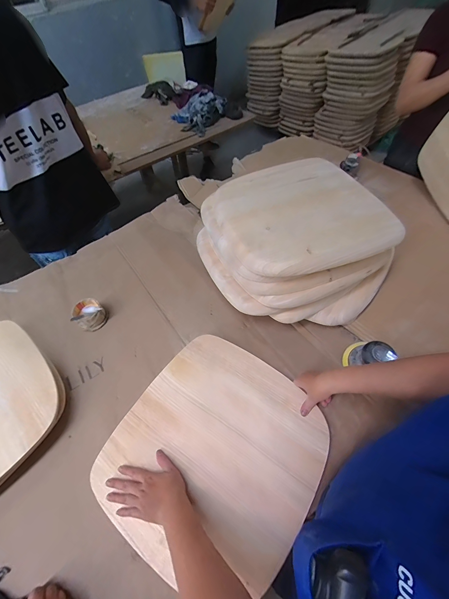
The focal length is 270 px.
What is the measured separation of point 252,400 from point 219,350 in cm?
15.0

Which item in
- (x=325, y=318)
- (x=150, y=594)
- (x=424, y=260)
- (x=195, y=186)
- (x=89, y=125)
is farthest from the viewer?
(x=89, y=125)

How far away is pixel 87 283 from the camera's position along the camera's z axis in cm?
94.0

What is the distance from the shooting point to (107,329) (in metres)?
0.828

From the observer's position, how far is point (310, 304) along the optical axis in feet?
2.292

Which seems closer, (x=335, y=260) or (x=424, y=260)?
(x=335, y=260)

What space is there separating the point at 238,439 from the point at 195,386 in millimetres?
156

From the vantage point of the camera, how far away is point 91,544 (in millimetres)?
547

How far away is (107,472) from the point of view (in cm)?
58.9

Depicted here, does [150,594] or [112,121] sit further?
[112,121]

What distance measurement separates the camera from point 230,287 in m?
0.726

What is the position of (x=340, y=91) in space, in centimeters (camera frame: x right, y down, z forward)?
(86.8, -155.4, 205.7)

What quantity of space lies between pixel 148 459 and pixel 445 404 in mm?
552

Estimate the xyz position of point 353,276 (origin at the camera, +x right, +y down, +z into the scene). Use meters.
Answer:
(0.325, -0.058, 0.691)

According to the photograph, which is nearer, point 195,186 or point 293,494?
point 293,494

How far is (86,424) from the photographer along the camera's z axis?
26.66 inches

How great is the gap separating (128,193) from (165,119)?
2.505 ft

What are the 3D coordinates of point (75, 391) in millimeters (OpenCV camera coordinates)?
(-394, 244, 725)

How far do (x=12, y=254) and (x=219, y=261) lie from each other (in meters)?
2.057

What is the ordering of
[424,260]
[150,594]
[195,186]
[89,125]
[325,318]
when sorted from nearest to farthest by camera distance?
[150,594] < [325,318] < [424,260] < [195,186] < [89,125]

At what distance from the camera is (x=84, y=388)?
2.397ft

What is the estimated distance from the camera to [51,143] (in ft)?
2.909

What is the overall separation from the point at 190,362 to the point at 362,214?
56.9 centimetres
